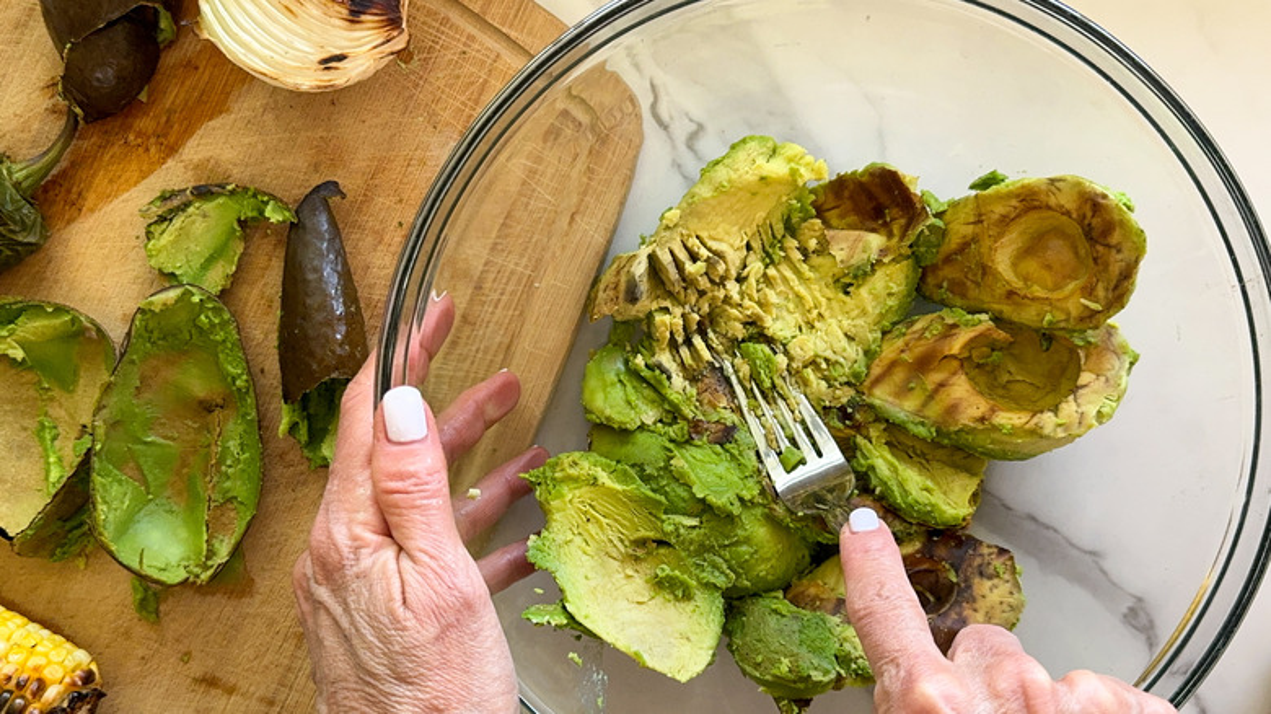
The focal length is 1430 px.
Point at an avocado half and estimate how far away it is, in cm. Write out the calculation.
Pixel: (178, 442)
Opposite edges: (165, 582), (188, 286)
Size in the image = √((188 − 165)² + (582 − 286)²) = 297 px
Real size ≈ 10.5 cm
Distance from the camera = focal length × real size / size in the image = 1430 × 10.5 / 297 = 50.6 cm
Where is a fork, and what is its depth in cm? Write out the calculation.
Pixel: (802, 434)
Opposite edges: (717, 354), (844, 522)
Size in the image = √((844 − 717)² + (522 − 354)²) = 211 px
Real size ≈ 6.8 cm
Distance from the camera = focal length × real size / size in the image = 1430 × 6.8 / 211 = 46.1 cm
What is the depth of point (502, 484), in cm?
49.3
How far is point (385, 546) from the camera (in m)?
0.44
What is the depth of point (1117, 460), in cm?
49.0
